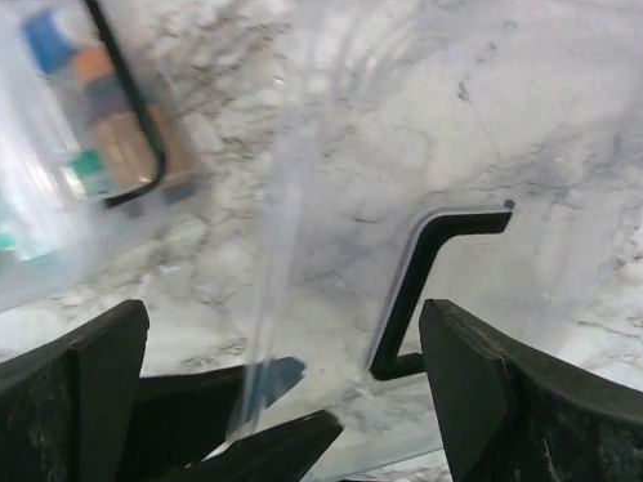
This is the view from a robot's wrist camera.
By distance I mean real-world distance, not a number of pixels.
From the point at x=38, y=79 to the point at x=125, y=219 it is 0.075 metres.
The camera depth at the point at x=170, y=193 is 0.292 metres.
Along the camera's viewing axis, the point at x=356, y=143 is 0.286 metres out.
